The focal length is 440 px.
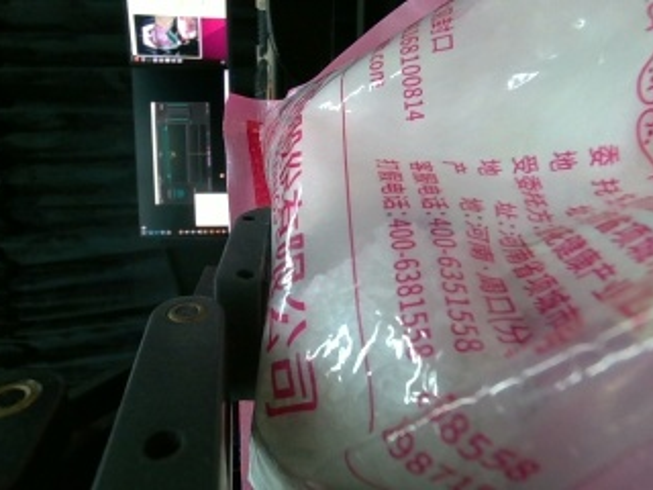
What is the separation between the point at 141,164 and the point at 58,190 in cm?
86.7

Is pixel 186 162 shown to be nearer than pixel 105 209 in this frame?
Yes

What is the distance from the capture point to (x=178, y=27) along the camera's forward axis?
2.093 m

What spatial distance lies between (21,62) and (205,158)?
1344mm

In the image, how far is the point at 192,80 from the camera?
2.104 meters

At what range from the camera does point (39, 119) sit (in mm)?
2525

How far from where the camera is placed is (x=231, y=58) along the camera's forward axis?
213.5 cm

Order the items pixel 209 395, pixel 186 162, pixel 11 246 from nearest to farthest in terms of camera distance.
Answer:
pixel 209 395
pixel 186 162
pixel 11 246

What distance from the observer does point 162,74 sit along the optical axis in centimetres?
209.0

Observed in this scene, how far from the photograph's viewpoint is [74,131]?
256.0 cm

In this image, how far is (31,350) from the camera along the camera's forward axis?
9.221ft

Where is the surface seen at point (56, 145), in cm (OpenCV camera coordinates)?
(-162.2, -59.4, 256.7)

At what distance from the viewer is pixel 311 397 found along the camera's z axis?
7.7 cm

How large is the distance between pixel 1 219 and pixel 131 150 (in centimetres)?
92.5

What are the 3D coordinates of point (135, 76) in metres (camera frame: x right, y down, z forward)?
(-0.920, -0.811, 2.083)

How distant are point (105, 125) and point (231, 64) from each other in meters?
0.972
